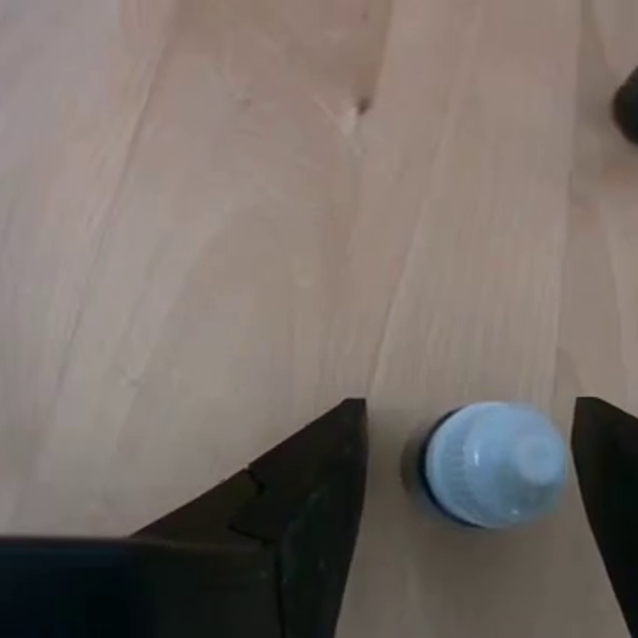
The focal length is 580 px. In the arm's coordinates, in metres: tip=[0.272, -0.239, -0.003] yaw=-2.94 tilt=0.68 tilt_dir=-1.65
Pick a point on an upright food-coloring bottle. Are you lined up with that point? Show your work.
Upright food-coloring bottle: pixel (488, 465)
Going straight down, the gripper lands at: (453, 425)
Error right in the image ≈ -0.007 m (as if seen from straight overhead; perspective puts the point's pixel right of the landing spot)
Error up in the image ≈ -0.010 m
Image right, in the arm's axes = (cos(yaw), sin(yaw)) = (cos(-2.94), sin(-2.94)) = (-0.980, -0.200)
Image up, in the arm's axes = (-sin(yaw), cos(yaw)) = (0.200, -0.980)
Move = error right * image right + error up * image up = -0.007 * (-0.980, -0.200) + (-0.010) * (0.200, -0.980) = (0.005, 0.011) m
Target = tip + move = (0.272, -0.239) + (0.005, 0.011) = (0.277, -0.228) m
Distance to move = sqrt(0.005^2 + 0.011^2) = 0.012 m
Lined up (within 0.02 m)? 0.012 < 0.02, so yes
